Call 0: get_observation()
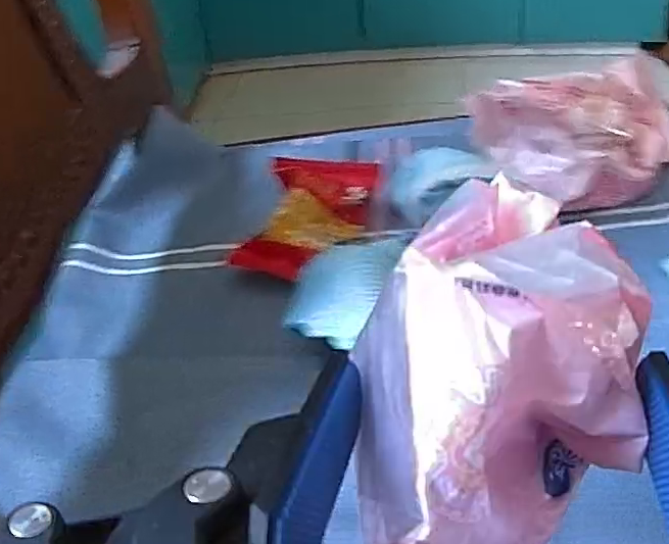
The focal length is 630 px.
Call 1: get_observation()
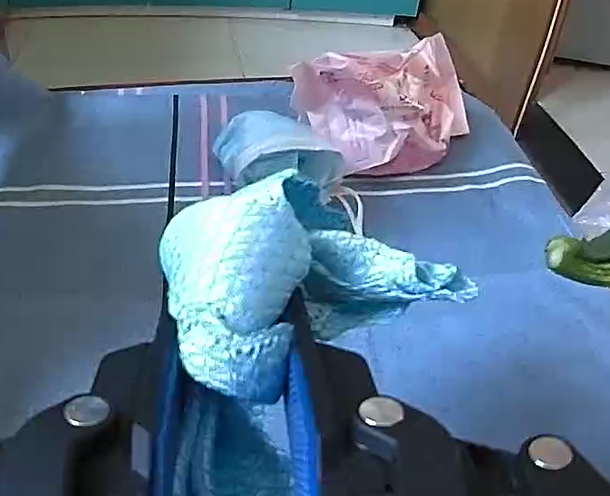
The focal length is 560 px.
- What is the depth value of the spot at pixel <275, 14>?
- In camera coordinates, the spot at pixel <275, 14> has a depth of 157.1 cm.
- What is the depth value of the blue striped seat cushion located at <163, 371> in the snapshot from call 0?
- Relative to the camera, the blue striped seat cushion located at <163, 371> in the snapshot from call 0 sits at a depth of 30.3 cm.
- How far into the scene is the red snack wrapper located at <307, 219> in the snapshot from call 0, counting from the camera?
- Measured from the camera, the red snack wrapper located at <307, 219> in the snapshot from call 0 is 34.3 cm away.
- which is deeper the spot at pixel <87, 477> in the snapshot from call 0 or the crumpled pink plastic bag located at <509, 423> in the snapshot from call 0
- Comparing the crumpled pink plastic bag located at <509, 423> in the snapshot from call 0 and the spot at pixel <87, 477> in the snapshot from call 0, the more distant object is the spot at pixel <87, 477> in the snapshot from call 0.
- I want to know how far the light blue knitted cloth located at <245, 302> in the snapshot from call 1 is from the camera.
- The distance from the camera to the light blue knitted cloth located at <245, 302> in the snapshot from call 1 is 10.1 cm.
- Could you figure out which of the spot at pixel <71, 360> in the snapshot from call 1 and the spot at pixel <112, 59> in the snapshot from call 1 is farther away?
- Between the spot at pixel <71, 360> in the snapshot from call 1 and the spot at pixel <112, 59> in the snapshot from call 1, the one lying at greater depth is the spot at pixel <112, 59> in the snapshot from call 1.
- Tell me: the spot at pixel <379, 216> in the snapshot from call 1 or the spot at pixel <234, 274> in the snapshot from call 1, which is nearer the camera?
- Comparing the spot at pixel <379, 216> in the snapshot from call 1 with the spot at pixel <234, 274> in the snapshot from call 1, the nearer to the camera is the spot at pixel <234, 274> in the snapshot from call 1.
